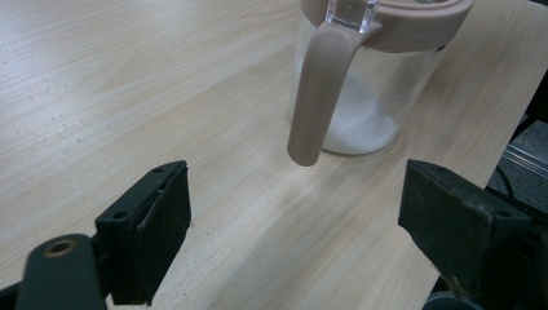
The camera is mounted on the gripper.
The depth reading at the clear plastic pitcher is 5.2 inches.
